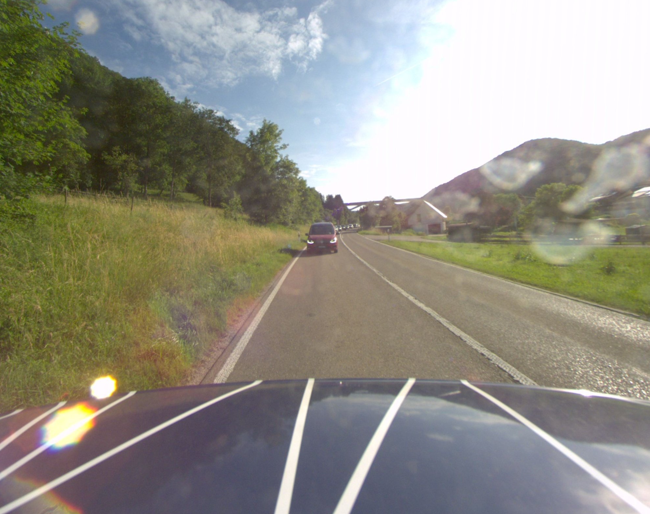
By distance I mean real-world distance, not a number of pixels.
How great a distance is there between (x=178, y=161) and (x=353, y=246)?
133ft

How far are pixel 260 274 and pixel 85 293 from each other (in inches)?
205

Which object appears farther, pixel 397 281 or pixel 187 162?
pixel 187 162

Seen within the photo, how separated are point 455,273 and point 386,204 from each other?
5686 centimetres

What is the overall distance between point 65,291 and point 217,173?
5205 centimetres

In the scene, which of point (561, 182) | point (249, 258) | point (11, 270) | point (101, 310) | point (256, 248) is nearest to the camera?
point (101, 310)

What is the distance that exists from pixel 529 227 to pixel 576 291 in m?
55.5

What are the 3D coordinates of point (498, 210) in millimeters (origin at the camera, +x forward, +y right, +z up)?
(68670, 39248, 10732)

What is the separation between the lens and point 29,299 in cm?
392

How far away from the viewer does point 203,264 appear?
996 centimetres

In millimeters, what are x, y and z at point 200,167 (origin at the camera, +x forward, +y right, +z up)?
(53916, -23582, 16982)

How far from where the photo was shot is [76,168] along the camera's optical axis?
30.2 m

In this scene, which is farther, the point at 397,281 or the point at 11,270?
the point at 397,281

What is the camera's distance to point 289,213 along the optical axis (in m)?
41.9

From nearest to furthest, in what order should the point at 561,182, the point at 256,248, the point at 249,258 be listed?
the point at 249,258
the point at 256,248
the point at 561,182

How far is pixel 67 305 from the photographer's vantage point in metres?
4.82

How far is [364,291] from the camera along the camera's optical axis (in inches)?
301

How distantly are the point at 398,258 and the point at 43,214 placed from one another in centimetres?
1310

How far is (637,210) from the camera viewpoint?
82.3m

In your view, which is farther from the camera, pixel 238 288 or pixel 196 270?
pixel 196 270

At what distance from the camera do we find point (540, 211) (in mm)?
51657

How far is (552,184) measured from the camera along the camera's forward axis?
50529 mm

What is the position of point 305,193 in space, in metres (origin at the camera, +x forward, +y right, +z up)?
(65.89, -4.59, 14.46)
